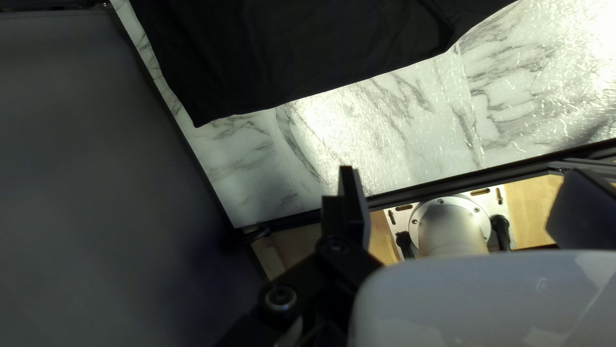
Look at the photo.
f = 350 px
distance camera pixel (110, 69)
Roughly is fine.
0.55 m.

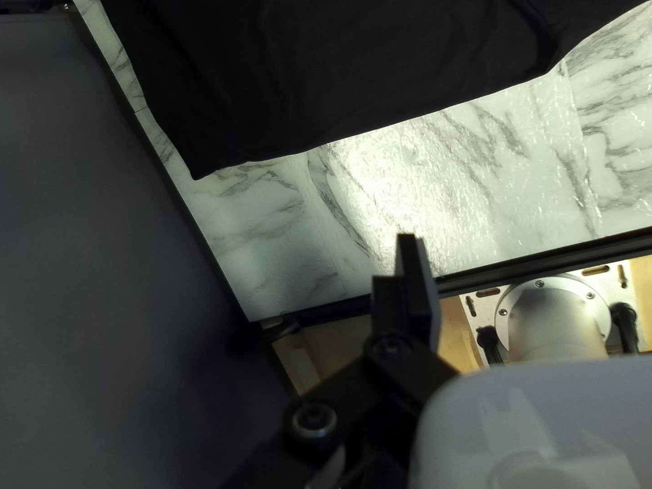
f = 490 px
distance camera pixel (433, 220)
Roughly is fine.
0.55 m.

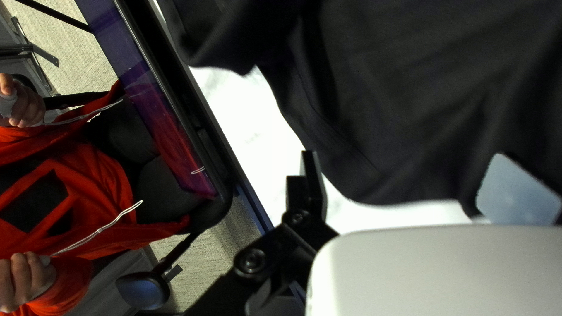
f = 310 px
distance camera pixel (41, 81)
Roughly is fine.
1.88 m.

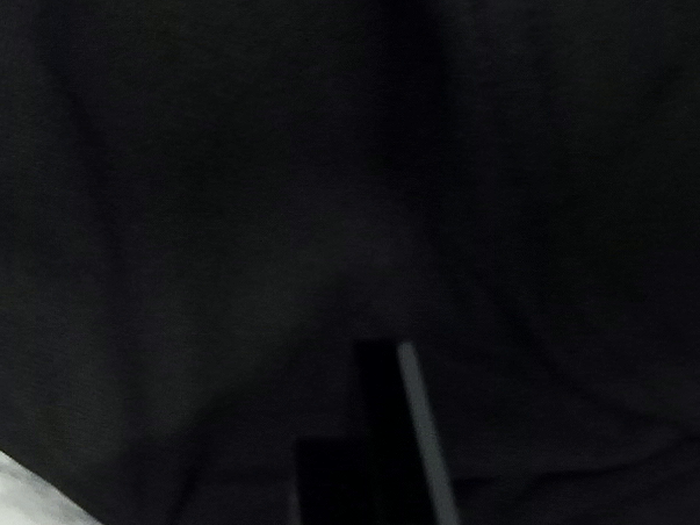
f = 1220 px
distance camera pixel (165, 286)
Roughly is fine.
0.19 m.

